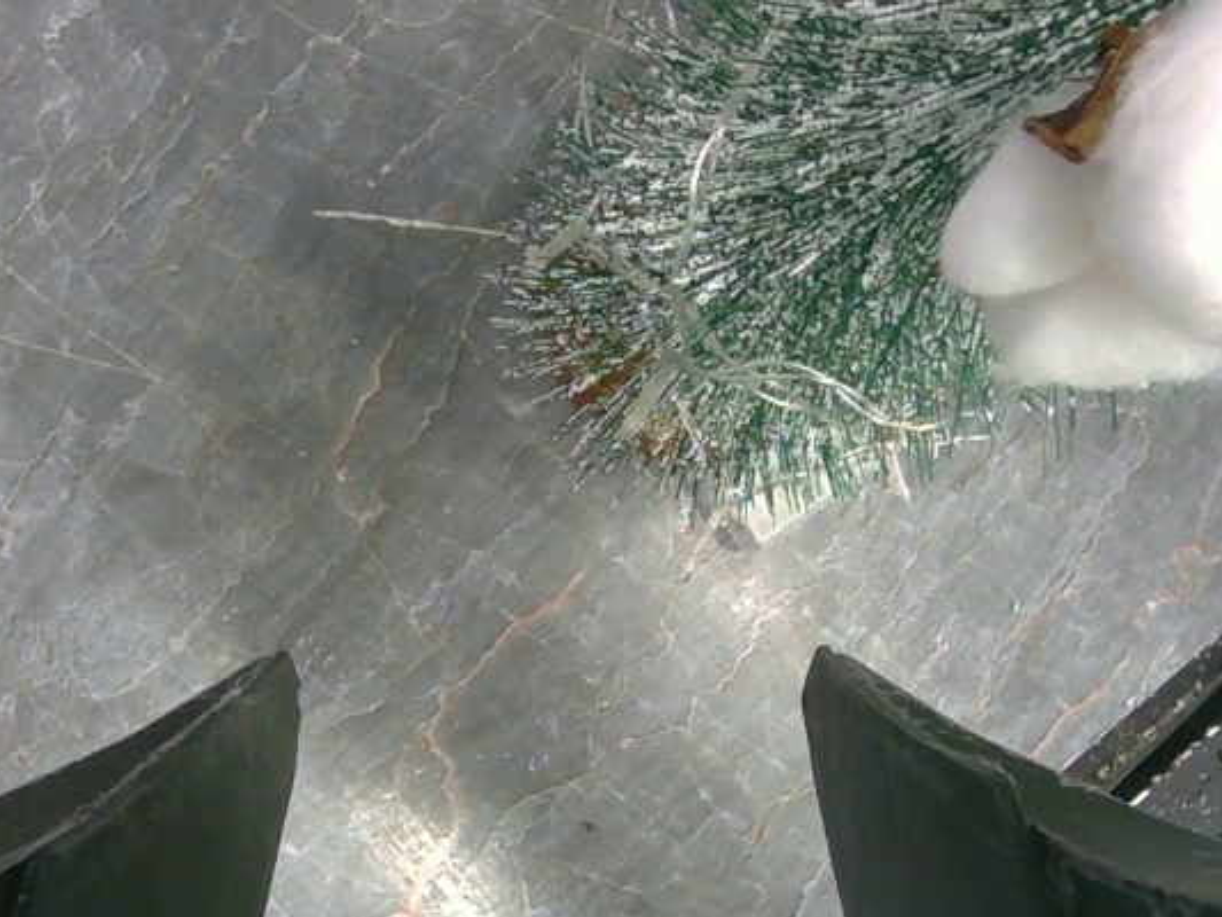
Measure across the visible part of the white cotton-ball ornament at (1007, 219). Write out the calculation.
Physical span ≈ 1.8 cm
Edge pixels: (963, 192), (1087, 267)
Span in pixels = √((1087 − 963)² + (267 − 192)²) = 145 px
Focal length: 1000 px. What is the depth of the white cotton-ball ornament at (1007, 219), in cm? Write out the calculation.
Distance = focal length × physical span / span in pixels = 1000 × 1.8 / 145 = 12.4 cm
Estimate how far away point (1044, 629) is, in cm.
39.4
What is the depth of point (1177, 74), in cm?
9.1
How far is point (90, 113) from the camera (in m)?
0.31
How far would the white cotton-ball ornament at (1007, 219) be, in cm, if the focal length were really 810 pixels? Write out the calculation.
Distance = focal length × physical span / span in pixels = 810 × 1.8 / 145 = 10.1 cm
